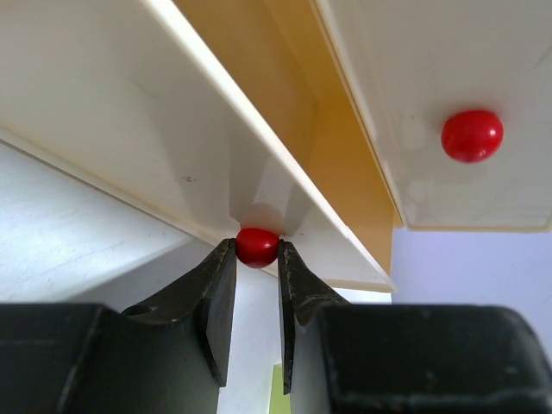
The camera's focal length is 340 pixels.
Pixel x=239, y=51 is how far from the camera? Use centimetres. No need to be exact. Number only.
20
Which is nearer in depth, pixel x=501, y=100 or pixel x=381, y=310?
pixel x=381, y=310
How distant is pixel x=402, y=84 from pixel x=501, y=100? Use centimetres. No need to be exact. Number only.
3
